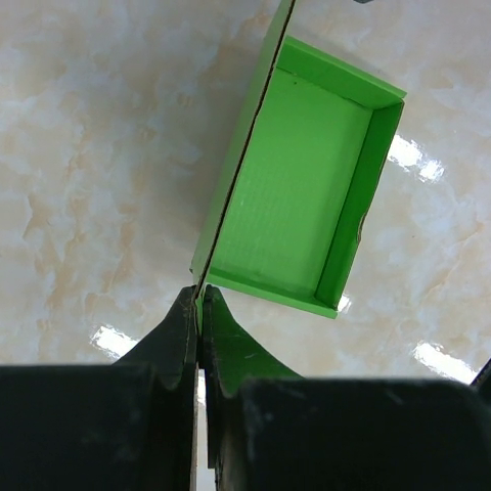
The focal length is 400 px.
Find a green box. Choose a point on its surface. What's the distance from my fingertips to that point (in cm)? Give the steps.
Where the fingertips would meet: at (202, 297), depth ≈ 14.9 cm
Green box: at (318, 122), depth ≈ 23.2 cm
Forward = object depth - fingertip depth = 23.2 - 14.9 = 8.3 cm
Right of the fingertips ≈ 6.8 cm
Down from the fingertips ≈ -9.1 cm
Distance = √(forward² + right² + down²) = √(8.3² + 6.8² + (-9.1)²) = 14.1 cm
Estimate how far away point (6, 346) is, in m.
0.259
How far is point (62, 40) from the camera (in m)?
0.229
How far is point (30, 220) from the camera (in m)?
0.246
